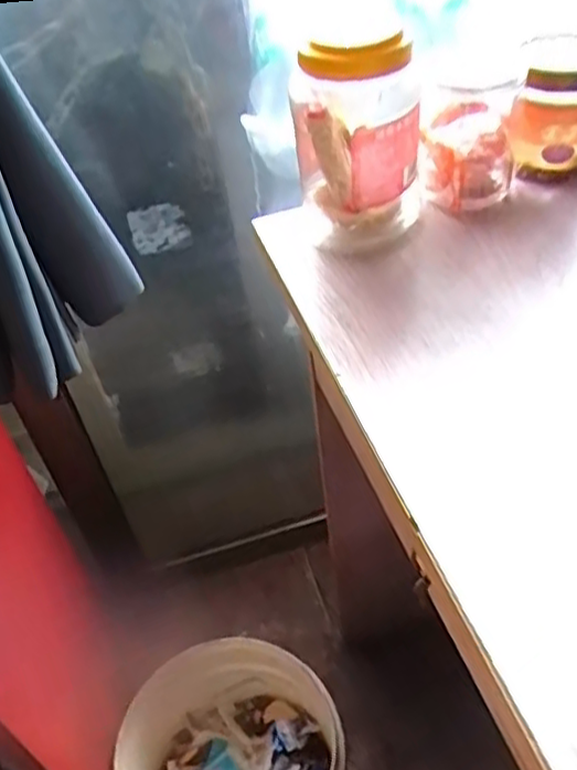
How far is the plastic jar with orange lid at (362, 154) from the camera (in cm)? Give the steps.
Opposite edges: (350, 36), (376, 249)
Physical size ≈ 17.5 cm
Size in the image = √((376 - 350)² + (249 - 36)²) = 215 px
Focal length ≈ 720 px
Distance from the camera = focal length · physical size / size in the image = 720 · 17.5 / 215 = 58.6 cm
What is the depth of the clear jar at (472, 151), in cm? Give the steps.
Opposite edges: (465, 90), (465, 212)
Physical size ≈ 10.7 cm
Size in the image = 212 - 90 = 122 px
Distance from the camera = focal length · physical size / size in the image = 720 · 10.7 / 122 = 63.1 cm
